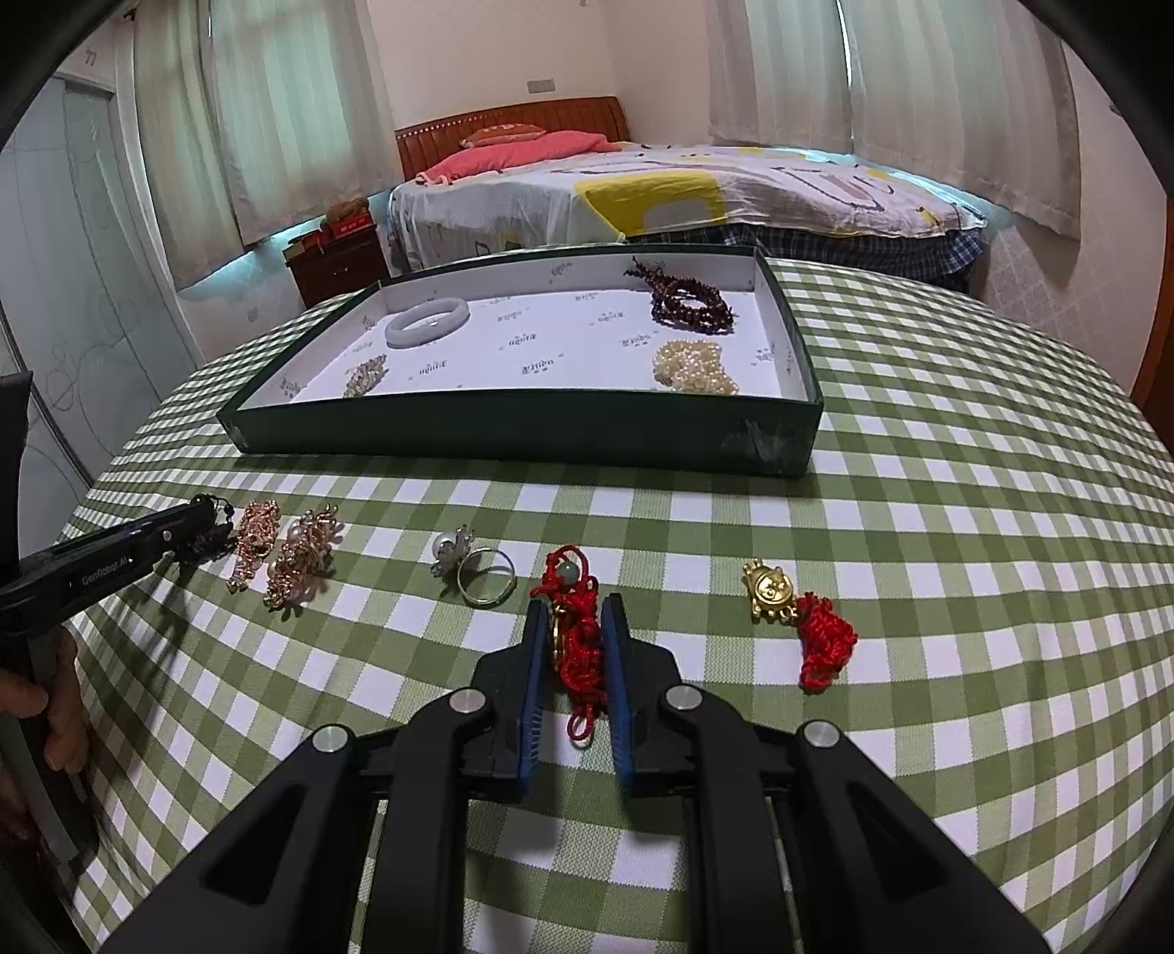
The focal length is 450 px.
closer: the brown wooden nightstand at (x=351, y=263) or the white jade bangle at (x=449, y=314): the white jade bangle
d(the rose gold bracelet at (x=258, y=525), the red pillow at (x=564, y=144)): 2.255 meters
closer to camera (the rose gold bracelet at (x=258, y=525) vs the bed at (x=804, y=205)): the rose gold bracelet
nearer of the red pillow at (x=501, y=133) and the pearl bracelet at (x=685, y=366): the pearl bracelet
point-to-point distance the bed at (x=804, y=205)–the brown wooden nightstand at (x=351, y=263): 1.944 meters
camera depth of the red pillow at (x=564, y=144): 1.635 meters
